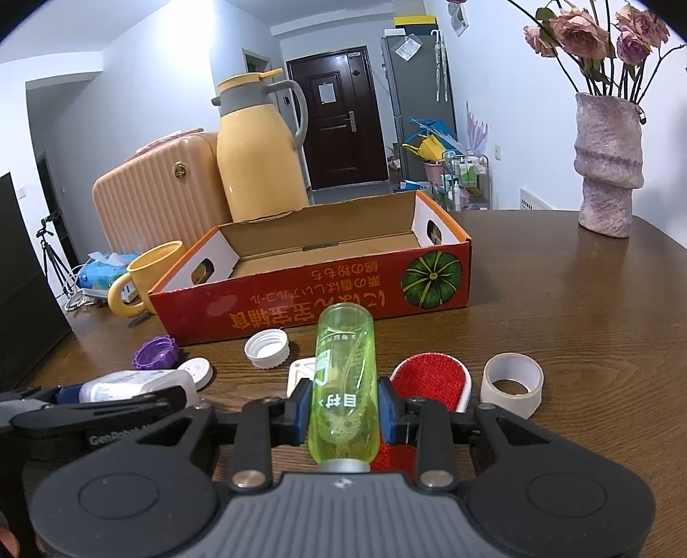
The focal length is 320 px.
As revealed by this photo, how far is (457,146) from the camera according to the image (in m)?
1.98

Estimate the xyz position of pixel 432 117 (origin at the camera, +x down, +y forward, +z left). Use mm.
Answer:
(-1761, 2463, -804)

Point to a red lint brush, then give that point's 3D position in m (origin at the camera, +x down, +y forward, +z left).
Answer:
(429, 378), at (0.045, 0.201, -0.055)

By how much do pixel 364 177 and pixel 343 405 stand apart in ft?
15.45

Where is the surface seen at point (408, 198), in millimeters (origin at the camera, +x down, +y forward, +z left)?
(-172, 465, -99)

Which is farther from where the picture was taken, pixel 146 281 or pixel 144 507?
pixel 146 281

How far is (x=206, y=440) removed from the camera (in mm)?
75

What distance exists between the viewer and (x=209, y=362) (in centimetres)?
30.1

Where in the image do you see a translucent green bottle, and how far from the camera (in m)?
(343,356), 0.139 m

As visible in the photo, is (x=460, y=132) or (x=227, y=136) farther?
(x=460, y=132)

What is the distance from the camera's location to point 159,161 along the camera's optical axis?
451 mm

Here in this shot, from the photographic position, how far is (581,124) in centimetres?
35.2

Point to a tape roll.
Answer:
[510,384]

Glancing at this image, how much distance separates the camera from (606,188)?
365 mm

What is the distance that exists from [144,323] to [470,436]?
460 mm

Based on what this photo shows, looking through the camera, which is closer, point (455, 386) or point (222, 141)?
point (455, 386)

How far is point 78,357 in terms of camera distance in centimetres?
35.4

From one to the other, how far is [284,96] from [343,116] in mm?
891

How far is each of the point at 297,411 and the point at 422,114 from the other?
3.07 metres

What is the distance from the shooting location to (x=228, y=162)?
459 millimetres
